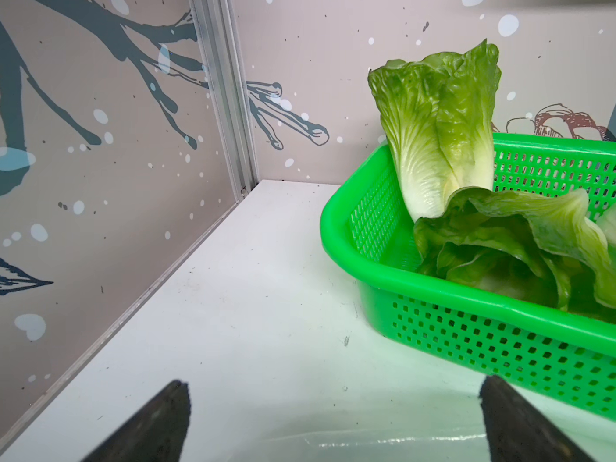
Which of pixel (203, 446) and pixel (287, 86) is at the greater distance from the camera?
A: pixel (287, 86) B: pixel (203, 446)
A
Which of pixel (34, 333) and pixel (131, 286) is at the greater distance from the camera?
A: pixel (34, 333) B: pixel (131, 286)
B
Which of pixel (353, 52) and pixel (80, 438) is at the greater distance from the camera?
A: pixel (80, 438) B: pixel (353, 52)
B
How far into the scene is pixel (30, 310), counting from the camera?
A: 54 cm B: 103 cm C: 28 cm D: 15 cm
C
How far would I have to move to get from pixel (287, 86) to pixel (131, 286) in a straight line?
A: 20 cm B: 35 cm
B
Pixel (353, 52) from pixel (203, 446), distance?
A: 46 cm B: 80 cm C: 26 cm
A
